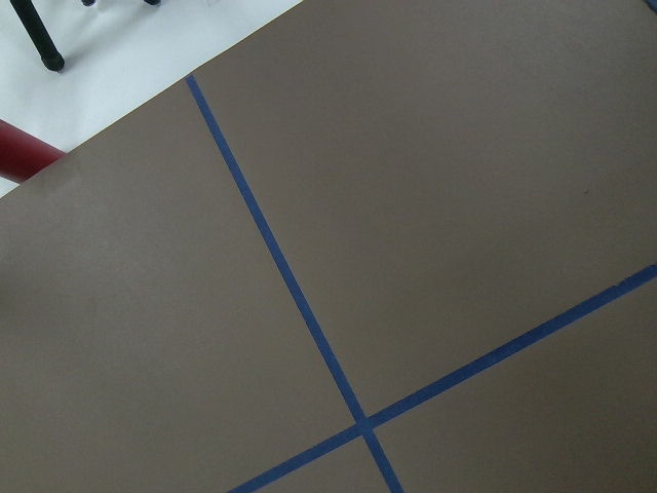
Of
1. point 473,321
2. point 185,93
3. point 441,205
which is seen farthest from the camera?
point 185,93

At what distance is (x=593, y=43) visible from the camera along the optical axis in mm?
414

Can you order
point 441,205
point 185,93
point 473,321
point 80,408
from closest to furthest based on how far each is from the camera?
point 473,321 → point 441,205 → point 80,408 → point 185,93

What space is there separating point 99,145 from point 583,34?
0.486 metres

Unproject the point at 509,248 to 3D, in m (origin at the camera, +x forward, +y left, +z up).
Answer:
(0.395, -0.149, 0.001)

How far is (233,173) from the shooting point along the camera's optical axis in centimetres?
47.0

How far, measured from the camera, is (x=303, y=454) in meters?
0.398

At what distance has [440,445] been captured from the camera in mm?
376

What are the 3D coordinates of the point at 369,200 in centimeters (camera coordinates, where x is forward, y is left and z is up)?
(43.2, -3.6, 4.4)

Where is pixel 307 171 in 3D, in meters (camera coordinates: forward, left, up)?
(0.452, 0.020, 0.074)

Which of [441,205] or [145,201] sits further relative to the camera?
[145,201]

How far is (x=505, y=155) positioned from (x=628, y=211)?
105 millimetres

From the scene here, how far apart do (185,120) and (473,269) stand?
1.060ft

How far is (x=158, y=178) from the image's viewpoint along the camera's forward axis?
487 millimetres

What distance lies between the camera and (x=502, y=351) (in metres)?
0.380

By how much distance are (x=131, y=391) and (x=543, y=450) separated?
35.6cm

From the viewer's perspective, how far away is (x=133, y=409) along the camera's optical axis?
0.441 m

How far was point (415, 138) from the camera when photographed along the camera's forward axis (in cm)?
43.4

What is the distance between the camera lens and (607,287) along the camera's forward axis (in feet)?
1.221

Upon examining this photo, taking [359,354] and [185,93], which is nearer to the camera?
[359,354]

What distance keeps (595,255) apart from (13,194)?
1.911 feet

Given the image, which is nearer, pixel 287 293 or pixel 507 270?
pixel 507 270

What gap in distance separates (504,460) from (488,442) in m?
0.017
